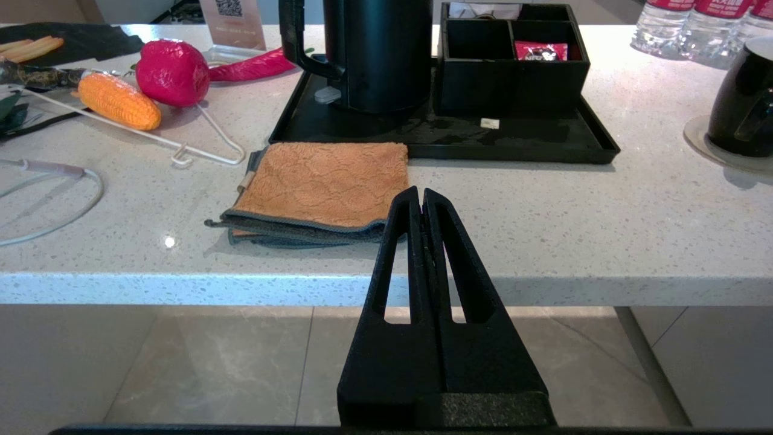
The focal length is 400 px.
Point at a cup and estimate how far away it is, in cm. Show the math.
Pixel: (741, 112)
Edges: (740, 51), (740, 154)
Apparent size = 154 - 51 = 103 px
Physical size ≈ 10.4 cm
Depth = focal length × physical size / apparent size = 400 × 10.4 / 103 = 40.4 cm
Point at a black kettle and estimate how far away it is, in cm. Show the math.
Pixel: (377, 65)
Edges: (286, 56), (430, 56)
Apparent size = 430 - 286 = 144 px
Physical size ≈ 16.7 cm
Depth = focal length × physical size / apparent size = 400 × 16.7 / 144 = 46.4 cm
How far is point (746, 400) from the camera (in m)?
0.849
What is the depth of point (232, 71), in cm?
53.4
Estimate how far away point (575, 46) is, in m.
0.473
